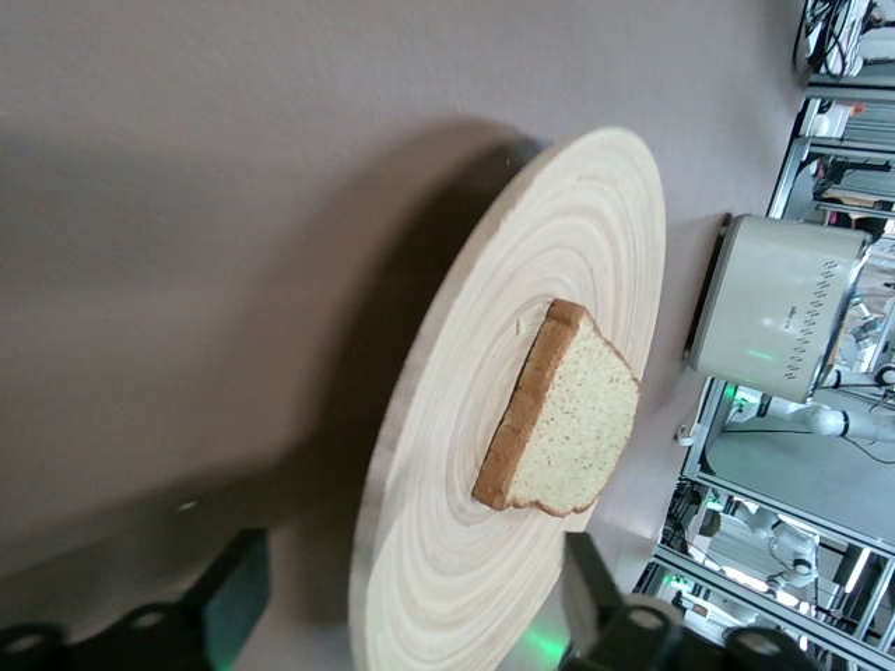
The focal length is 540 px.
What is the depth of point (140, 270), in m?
0.12
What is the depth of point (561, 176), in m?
0.22
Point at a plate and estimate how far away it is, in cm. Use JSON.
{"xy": [462, 559], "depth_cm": 28.9}
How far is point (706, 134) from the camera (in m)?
0.56
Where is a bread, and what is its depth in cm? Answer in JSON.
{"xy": [574, 420], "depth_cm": 30.7}
